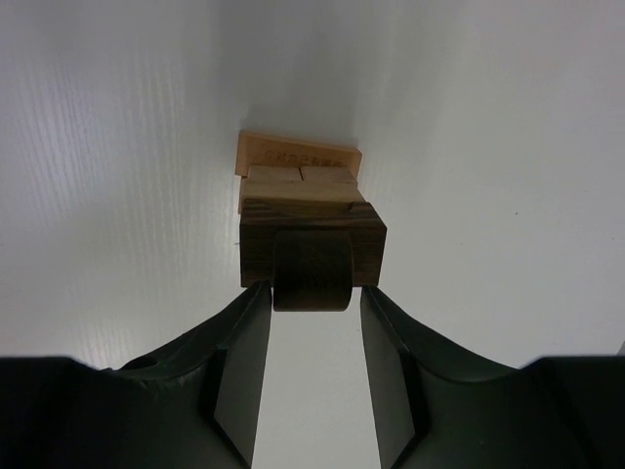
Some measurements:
* **the spot at pixel (562, 435) z distance from camera:** 1.2 inches.
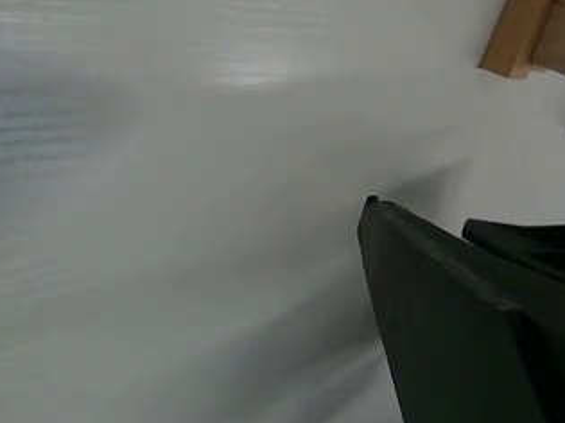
* **the spot at pixel (244, 368) z distance from camera:** 11.7 inches.
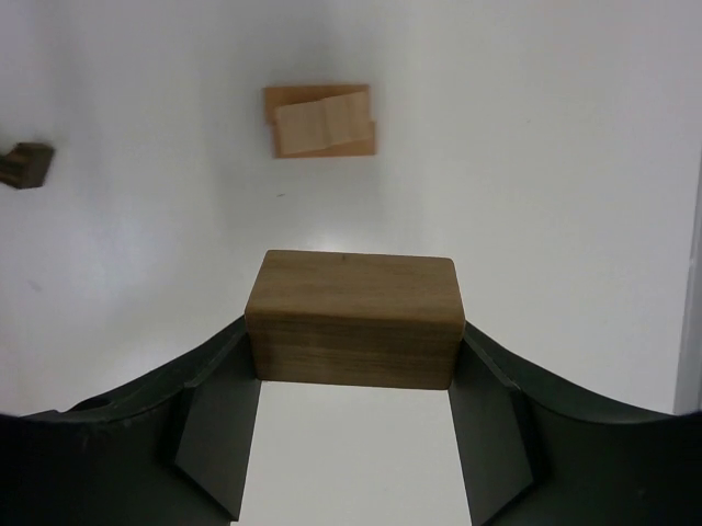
* **the spot at pixel (532, 143) z distance from camera:** 13.5 inches.
